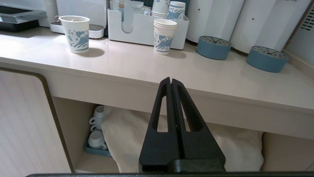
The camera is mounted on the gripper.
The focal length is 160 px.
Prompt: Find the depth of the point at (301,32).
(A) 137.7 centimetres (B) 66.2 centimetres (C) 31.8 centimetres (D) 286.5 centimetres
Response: B

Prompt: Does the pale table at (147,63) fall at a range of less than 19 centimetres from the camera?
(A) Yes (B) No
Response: B

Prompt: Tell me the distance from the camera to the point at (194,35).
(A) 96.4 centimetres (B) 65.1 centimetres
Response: B

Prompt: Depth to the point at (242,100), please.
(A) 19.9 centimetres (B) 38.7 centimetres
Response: B

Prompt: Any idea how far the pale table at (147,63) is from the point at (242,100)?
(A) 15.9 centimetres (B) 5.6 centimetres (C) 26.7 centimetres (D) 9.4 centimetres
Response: C

